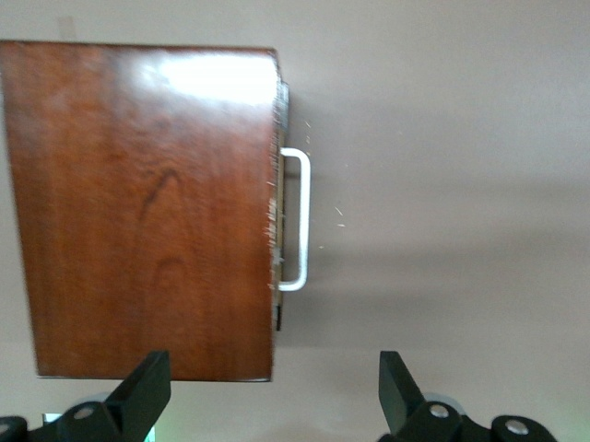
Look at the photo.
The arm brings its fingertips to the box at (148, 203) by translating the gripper fourteen centimetres to the left, seven centimetres up and nineteen centimetres forward.
